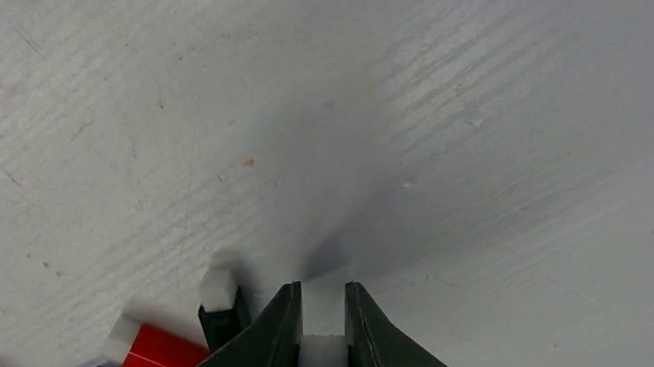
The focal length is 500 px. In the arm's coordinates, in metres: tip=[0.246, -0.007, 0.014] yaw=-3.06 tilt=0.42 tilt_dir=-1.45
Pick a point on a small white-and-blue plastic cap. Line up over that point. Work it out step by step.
Small white-and-blue plastic cap: at (321, 356)
Spot straight below the gripper: (323, 274)
Gap right in the image ≈ 0.000 m
Gap up in the image ≈ 0.000 m
Image right, in the arm's axes = (cos(yaw), sin(yaw)) = (cos(-3.06), sin(-3.06)) = (-0.997, -0.082)
Image up, in the arm's axes = (-sin(yaw), cos(yaw)) = (0.082, -0.997)
Move = gap right × image right + gap up × image up = 0.000 × (-0.997, -0.082) + 0.000 × (0.082, -0.997) = (0.000, 0.000) m
Target = tip + move = (0.246, -0.007) + (0.000, 0.000) = (0.246, -0.007) m
Distance to move = √(0.000² + 0.000²) = 0.000 m
Lined up before moving (within 0.02 m)? 0.000 < 0.02, so yes
